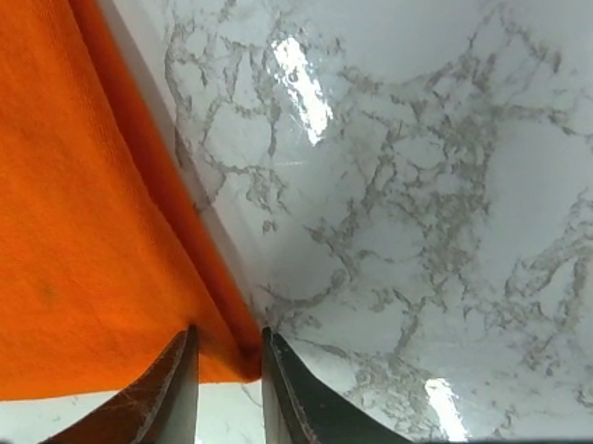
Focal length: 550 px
Tell me the distance from the viewpoint to pixel 530,377. Give it in cm. Number only.

13.1

Tell me the distance from the viewpoint to pixel 4,126. Give it in cm. Number only.

12.8

Tell me the distance from the viewpoint to pixel 293,369. Give it in cm. Number only.

11.2

Tell me the distance from the viewpoint to pixel 196,341. Give it in cm. Number only.

14.3

Tell me the distance from the viewpoint to pixel 354,369. Give it in cm. Number only.

14.6

Tell me the distance from the viewpoint to pixel 385,300. Give it in cm. Number only.

13.4

